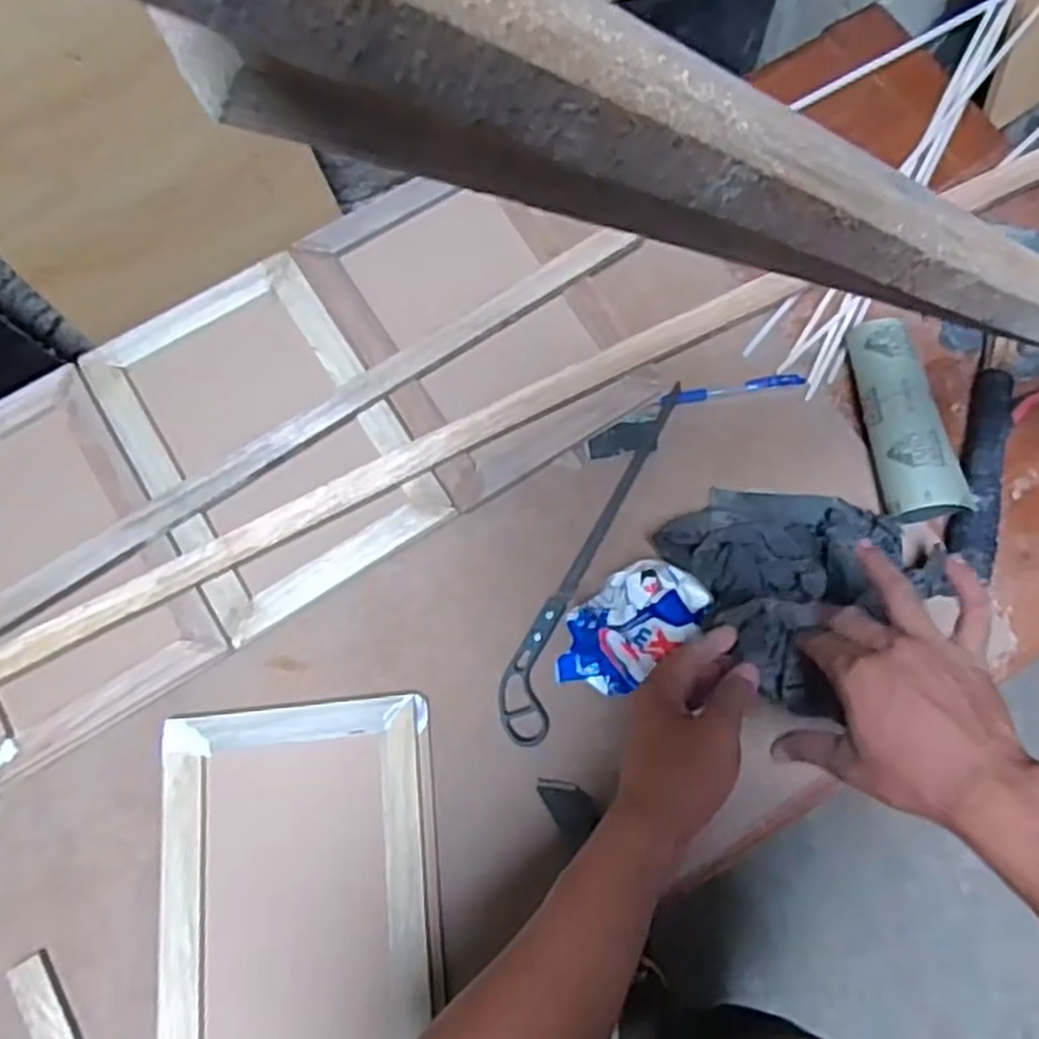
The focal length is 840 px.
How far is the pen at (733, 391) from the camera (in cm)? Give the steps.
Opposite edges: (677, 397), (806, 378)
Real size across the view ≈ 11.3 cm
Apparent size = √((806 − 677)² + (397 − 378)²) = 130 px
Distance from the camera = focal length × real size / apparent size = 840 × 11.3 / 130 = 73.0 cm
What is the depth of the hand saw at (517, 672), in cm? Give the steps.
Opposite edges: (673, 385), (528, 748)
Real size across the view ≈ 32.4 cm
Apparent size = √((673 − 528)² + (748 − 385)²) = 391 px
Distance from the camera = focal length × real size / apparent size = 840 × 32.4 / 391 = 69.6 cm
